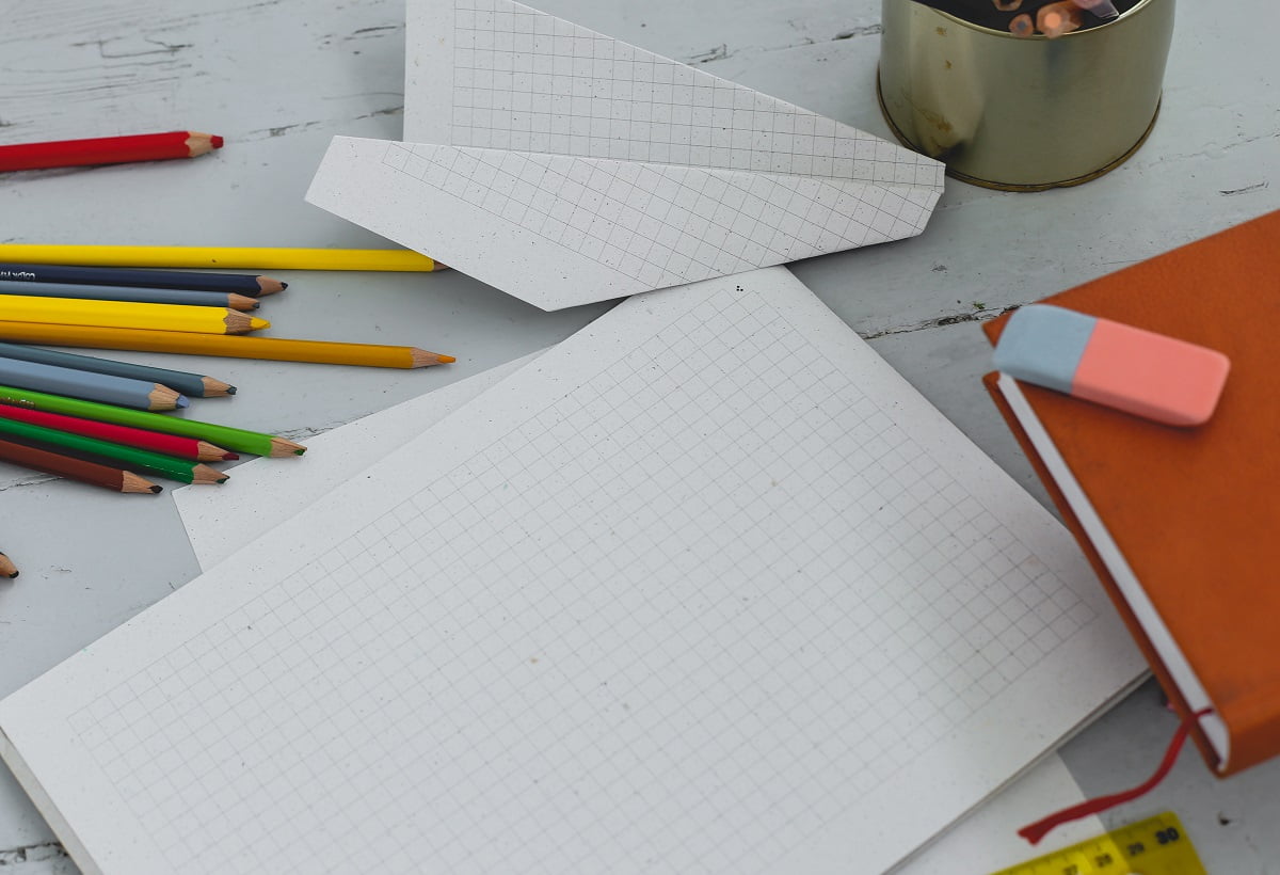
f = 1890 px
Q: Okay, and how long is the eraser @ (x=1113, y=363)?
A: About 5.8 cm
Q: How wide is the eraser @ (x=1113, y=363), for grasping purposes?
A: About 2.0 cm
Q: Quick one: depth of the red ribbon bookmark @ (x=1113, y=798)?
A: About 49.8 cm
